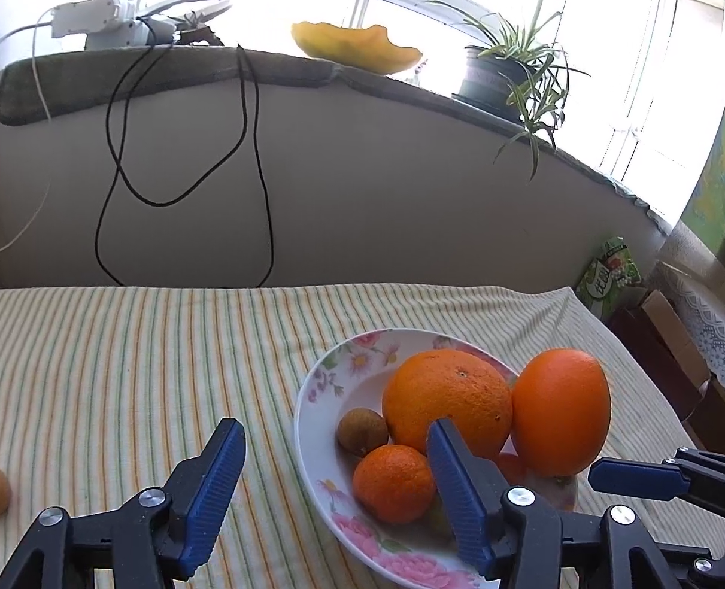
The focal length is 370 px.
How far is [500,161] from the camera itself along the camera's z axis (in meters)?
0.53

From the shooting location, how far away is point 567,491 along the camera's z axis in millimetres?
171

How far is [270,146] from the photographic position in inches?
16.05

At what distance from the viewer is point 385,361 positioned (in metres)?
0.23

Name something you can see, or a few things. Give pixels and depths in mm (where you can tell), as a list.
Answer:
- striped tablecloth (75, 363): 179 mm
- floral plate (320, 411): 185 mm
- potted spider plant (515, 73): 427 mm
- power strip (96, 19)
- padded windowsill (164, 73): 303 mm

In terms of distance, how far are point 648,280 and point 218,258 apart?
1255mm

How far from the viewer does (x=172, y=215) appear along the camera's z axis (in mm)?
405

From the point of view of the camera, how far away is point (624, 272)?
698mm

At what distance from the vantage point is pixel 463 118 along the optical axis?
0.47 m

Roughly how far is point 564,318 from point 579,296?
0.50 metres

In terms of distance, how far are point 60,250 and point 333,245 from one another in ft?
1.26

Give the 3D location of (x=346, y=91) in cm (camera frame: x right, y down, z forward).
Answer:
(-1.5, -24.7, 39.8)

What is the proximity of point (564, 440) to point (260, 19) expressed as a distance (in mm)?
1234

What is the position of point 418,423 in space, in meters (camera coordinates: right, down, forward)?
(0.027, 0.061, 0.167)

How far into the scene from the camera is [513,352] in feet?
1.06

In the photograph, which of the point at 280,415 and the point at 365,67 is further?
the point at 365,67

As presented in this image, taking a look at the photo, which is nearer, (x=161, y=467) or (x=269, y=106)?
(x=161, y=467)

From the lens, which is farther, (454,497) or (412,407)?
(412,407)
